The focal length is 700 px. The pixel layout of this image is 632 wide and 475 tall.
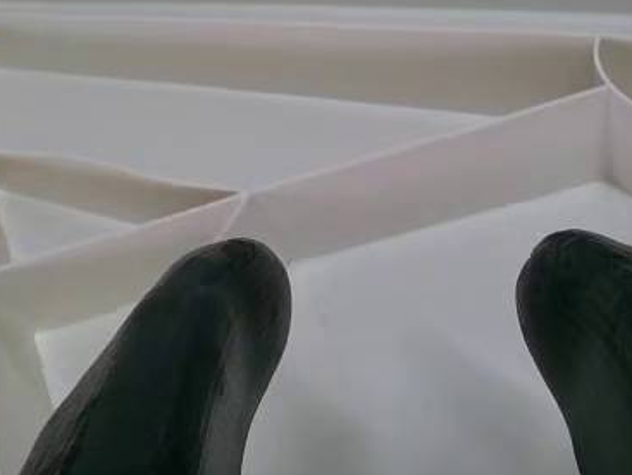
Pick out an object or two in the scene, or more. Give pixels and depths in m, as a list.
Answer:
- ribs (407,171): 0.181 m

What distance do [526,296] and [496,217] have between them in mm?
80

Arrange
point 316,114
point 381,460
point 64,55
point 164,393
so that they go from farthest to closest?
point 64,55, point 316,114, point 381,460, point 164,393

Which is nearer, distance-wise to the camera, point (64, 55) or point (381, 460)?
point (381, 460)

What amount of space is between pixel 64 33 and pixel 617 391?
0.899 ft

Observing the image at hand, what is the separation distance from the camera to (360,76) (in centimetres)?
21.7

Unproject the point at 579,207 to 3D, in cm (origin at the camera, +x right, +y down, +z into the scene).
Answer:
(6.6, -0.8, 17.2)

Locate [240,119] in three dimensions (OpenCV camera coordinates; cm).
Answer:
(-2.5, -3.9, 23.5)

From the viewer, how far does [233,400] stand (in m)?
0.078

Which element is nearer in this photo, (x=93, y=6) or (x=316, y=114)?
(x=316, y=114)

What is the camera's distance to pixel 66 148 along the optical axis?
261 millimetres

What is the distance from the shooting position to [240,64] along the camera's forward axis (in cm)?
24.3

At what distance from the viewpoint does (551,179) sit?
0.175m

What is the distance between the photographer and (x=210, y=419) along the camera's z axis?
0.220 ft

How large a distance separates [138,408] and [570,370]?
5.2 cm

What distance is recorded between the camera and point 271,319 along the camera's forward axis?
94 mm

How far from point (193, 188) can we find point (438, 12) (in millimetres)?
103

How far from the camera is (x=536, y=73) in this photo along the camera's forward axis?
0.605 feet
